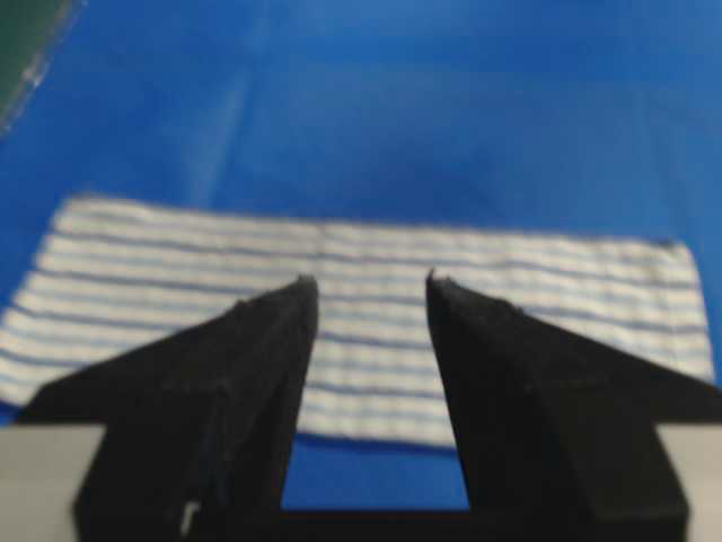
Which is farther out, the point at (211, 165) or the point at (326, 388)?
The point at (211, 165)

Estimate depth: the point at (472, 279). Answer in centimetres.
~40.9 centimeters

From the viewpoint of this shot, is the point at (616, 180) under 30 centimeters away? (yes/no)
No

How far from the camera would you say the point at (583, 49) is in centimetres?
~53.1 centimeters

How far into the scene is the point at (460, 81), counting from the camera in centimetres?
~51.5 centimeters

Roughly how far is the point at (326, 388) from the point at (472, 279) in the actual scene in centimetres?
~10.5 centimeters

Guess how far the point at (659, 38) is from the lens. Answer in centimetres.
~53.4 centimeters

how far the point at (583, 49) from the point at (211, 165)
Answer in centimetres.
~28.7 centimeters

